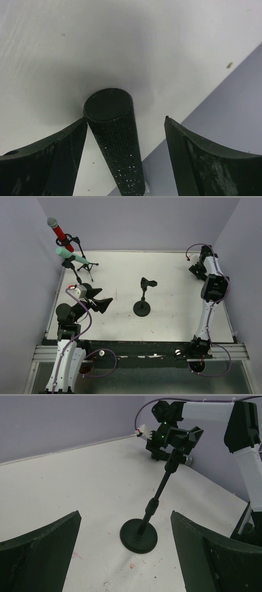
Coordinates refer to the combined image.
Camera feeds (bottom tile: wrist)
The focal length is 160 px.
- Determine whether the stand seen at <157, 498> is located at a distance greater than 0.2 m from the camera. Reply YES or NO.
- YES
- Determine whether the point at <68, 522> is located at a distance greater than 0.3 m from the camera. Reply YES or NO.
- NO
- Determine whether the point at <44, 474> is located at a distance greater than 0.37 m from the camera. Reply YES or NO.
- YES
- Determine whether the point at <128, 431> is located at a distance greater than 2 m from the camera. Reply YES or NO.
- NO
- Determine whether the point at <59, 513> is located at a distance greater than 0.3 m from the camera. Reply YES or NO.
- YES
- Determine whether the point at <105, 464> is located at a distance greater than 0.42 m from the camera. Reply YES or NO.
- YES
